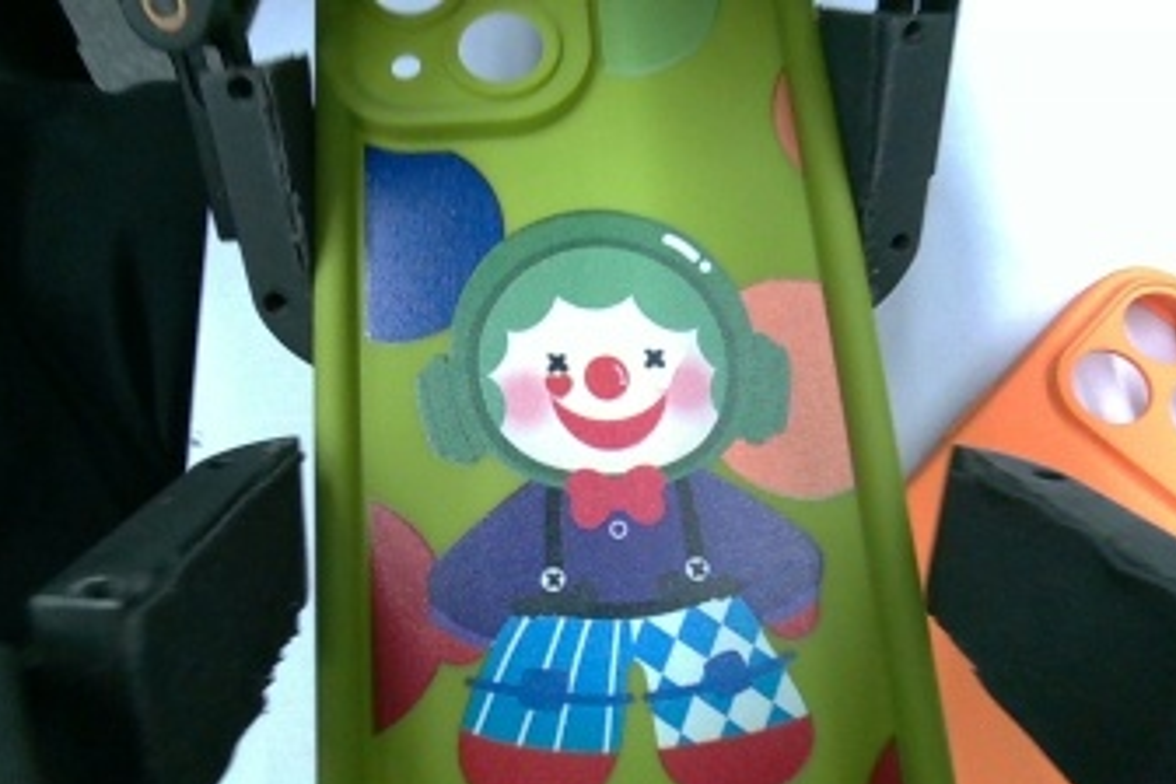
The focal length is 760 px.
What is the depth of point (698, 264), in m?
0.100
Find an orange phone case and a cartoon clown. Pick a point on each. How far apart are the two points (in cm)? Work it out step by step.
Orange phone case: at (1139, 400), depth ≈ 16.9 cm
Cartoon clown: at (631, 568), depth ≈ 8.3 cm
Gap across the image ≈ 12.6 cm
Depth gap = 16.9 - 8.3 = 8.6 cm
Straight-line distance = √(gap across the image² + depth gap²) = √(12.6² + 8.6²) = 15.3 cm
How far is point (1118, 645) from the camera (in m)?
0.061
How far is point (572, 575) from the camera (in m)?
0.083
